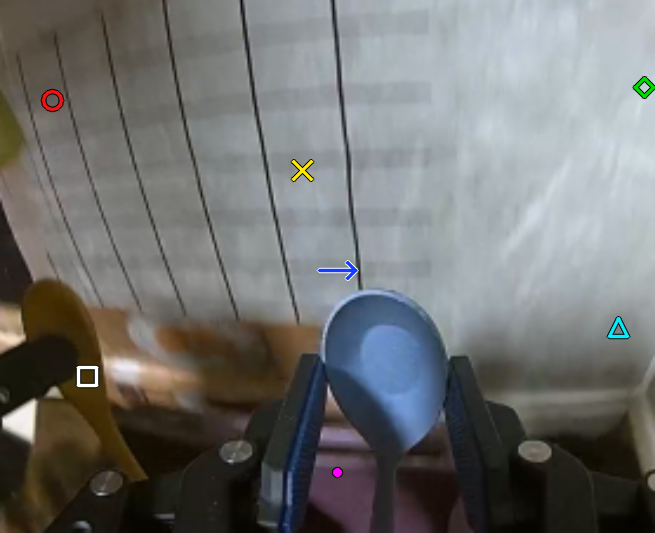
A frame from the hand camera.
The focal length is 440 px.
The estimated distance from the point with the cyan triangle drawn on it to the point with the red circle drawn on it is 0.364 m.
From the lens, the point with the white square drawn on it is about 0.169 m away.
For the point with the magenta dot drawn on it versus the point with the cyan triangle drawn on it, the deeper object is the point with the cyan triangle drawn on it.
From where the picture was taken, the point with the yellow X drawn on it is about 0.208 m away.
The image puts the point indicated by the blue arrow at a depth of 0.234 m.
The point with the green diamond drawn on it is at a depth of 0.142 m.
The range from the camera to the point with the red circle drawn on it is 0.216 m.
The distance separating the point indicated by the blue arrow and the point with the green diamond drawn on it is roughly 0.171 m.
